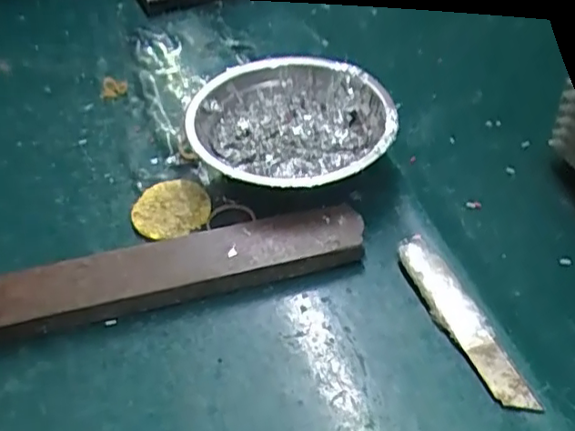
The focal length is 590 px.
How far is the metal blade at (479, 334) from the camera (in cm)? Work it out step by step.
Endpoints: (404, 239), (528, 410)
Actual span ≈ 10.4 cm
Span in pixels = √((528 - 404)² + (410 - 239)²) = 211 px
Depth = focal length × actual span / span in pixels = 590 × 10.4 / 211 = 29.1 cm
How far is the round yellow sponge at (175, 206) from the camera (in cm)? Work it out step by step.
Endpoints: (130, 210), (211, 210)
Actual span ≈ 4.8 cm
Span in pixels = 211 - 130 = 81 px
Depth = focal length × actual span / span in pixels = 590 × 4.8 / 81 = 35.0 cm
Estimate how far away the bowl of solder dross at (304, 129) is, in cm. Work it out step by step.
Endpoints: (184, 121), (398, 121)
Actual span ≈ 13.0 cm
Span in pixels = 398 - 184 = 214 px
Depth = focal length × actual span / span in pixels = 590 × 13.0 / 214 = 35.8 cm
